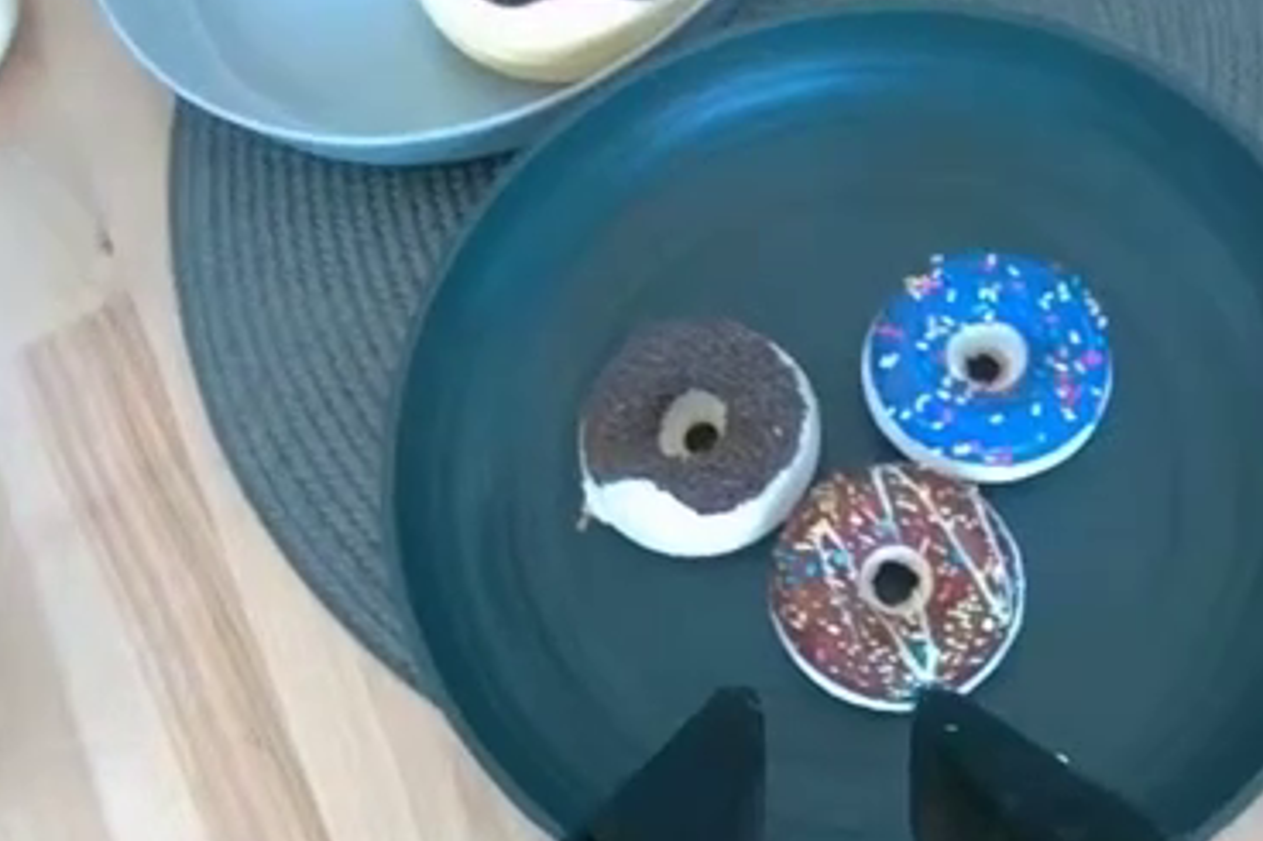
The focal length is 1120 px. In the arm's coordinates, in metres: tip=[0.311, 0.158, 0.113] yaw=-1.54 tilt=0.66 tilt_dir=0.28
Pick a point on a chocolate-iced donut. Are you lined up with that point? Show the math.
Chocolate-iced donut: at (900, 578)
Going straight down, the gripper lands at: (916, 822)
Error right in the picture ~ 0.000 m
Error up in the picture ~ 0.045 m
Picture right, in the arm's axes = (cos(yaw), sin(yaw)) = (cos(-1.54), sin(-1.54)) = (0.031, -1.000)
Picture up, in the arm's axes = (-sin(yaw), cos(yaw)) = (1.000, 0.031)
Move = error right * picture right + error up * picture up = 0.000 * (0.031, -1.000) + 0.045 * (1.000, 0.031) = (0.045, 0.001) m
Target = tip + move = (0.311, 0.158) + (0.045, 0.001) = (0.356, 0.159) m
Length of the move = sqrt(0.045**2 + 0.001**2) = 0.045 m
Lined up (within 0.02 m)? 0.045 >= 0.02, so no
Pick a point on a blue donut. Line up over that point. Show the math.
Blue donut: at (983, 362)
Going straight down, the gripper lands at: (916, 822)
Error right in the picture ~ 0.018 m
Error up in the picture ~ 0.090 m
Picture right, in the arm's axes = (cos(yaw), sin(yaw)) = (cos(-1.54), sin(-1.54)) = (0.031, -1.000)
Picture up, in the arm's axes = (-sin(yaw), cos(yaw)) = (1.000, 0.031)
Move = error right * picture right + error up * picture up = 0.018 * (0.031, -1.000) + 0.090 * (1.000, 0.031) = (0.091, -0.015) m
Target = tip + move = (0.311, 0.158) + (0.091, -0.015) = (0.402, 0.143) m
Length of the move = sqrt(0.091**2 + (-0.015)**2) = 0.092 m
Lined up already (within 0.02 m)? 0.092 >= 0.02, so no
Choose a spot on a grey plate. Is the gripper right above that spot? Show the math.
Grey plate: at (283, 32)
Going straight down, the gripper lands at: (916, 822)
Error right in the picture ~ -0.154 m
Error up in the picture ~ 0.199 m
Picture right, in the arm's axes = (cos(yaw), sin(yaw)) = (cos(-1.54), sin(-1.54)) = (0.031, -1.000)
Picture up, in the arm's axes = (-sin(yaw), cos(yaw)) = (1.000, 0.031)
Move = error right * picture right + error up * picture up = -0.154 * (0.031, -1.000) + 0.199 * (1.000, 0.031) = (0.194, 0.160) m
Target = tip + move = (0.311, 0.158) + (0.194, 0.160) = (0.505, 0.318) m
Length of the move = sqrt(0.194**2 + 0.160**2) = 0.251 m
Lined up (within 0.02 m)? 0.251 >= 0.02, so no
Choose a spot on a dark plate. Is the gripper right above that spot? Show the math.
Dark plate: at (846, 145)
Going straight down, the gripper lands at: (916, 822)
Error right in the picture ~ -0.010 m
Error up in the picture ~ 0.145 m
Picture right, in the arm's axes = (cos(yaw), sin(yaw)) = (cos(-1.54), sin(-1.54)) = (0.031, -1.000)
Picture up, in the arm's axes = (-sin(yaw), cos(yaw)) = (1.000, 0.031)
Move = error right * picture right + error up * picture up = -0.010 * (0.031, -1.000) + 0.145 * (1.000, 0.031) = (0.145, 0.014) m
Target = tip + move = (0.311, 0.158) + (0.145, 0.014) = (0.456, 0.172) m
Length of the move = sqrt(0.145**2 + 0.014**2) = 0.146 m
Lined up (within 0.02 m)? 0.146 >= 0.02, so no
